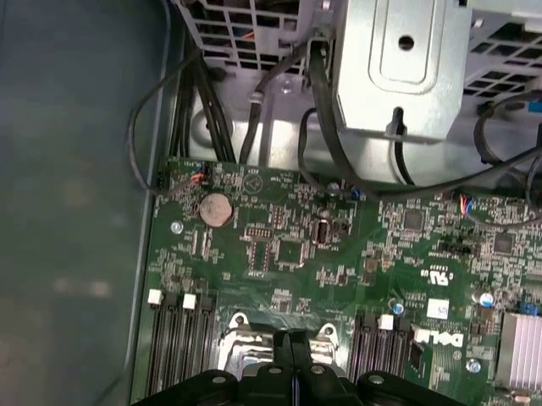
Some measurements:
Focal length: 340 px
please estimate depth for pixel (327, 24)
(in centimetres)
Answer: The depth is 15.1 centimetres.
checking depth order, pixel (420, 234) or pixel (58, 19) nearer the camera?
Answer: That's pixel (58, 19).
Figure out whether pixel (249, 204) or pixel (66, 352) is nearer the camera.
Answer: Looks like pixel (66, 352).
